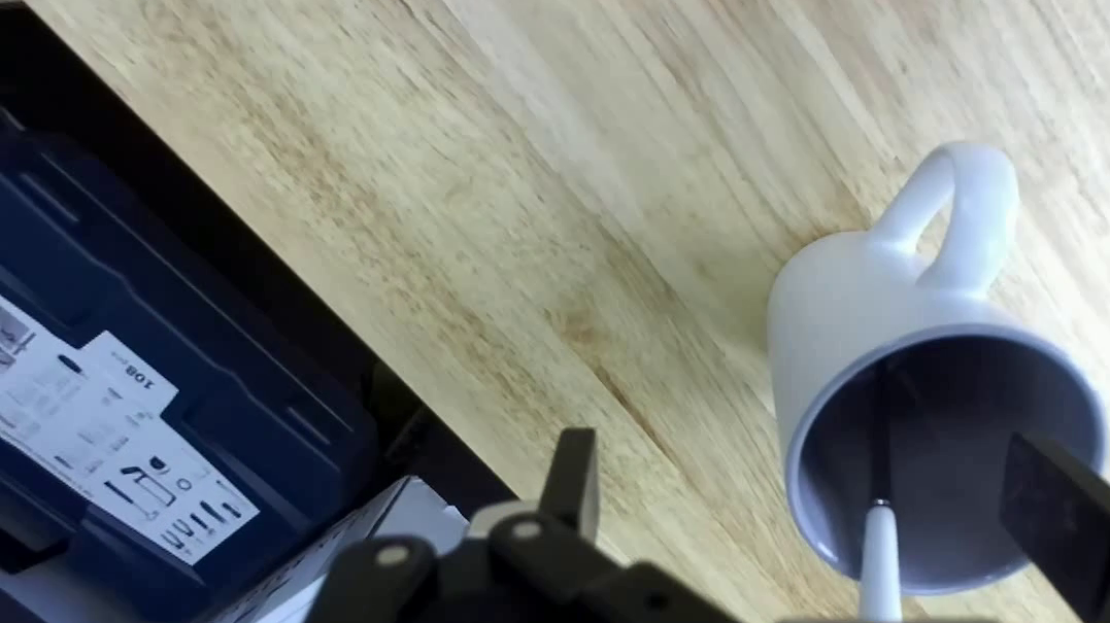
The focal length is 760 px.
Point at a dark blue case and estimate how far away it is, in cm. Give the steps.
Location: (216, 346)
Endpoints: (13, 482), (210, 268)
Size in pixels = √((210 − 13)² + (482 − 268)²) = 291 px
Actual size ≈ 24.3 cm
Depth = focal length × actual size ÷ size in pixels = 760 × 24.3 ÷ 291 = 63.5 cm
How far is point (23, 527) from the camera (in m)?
0.644
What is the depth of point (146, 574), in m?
0.663
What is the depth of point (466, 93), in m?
0.285
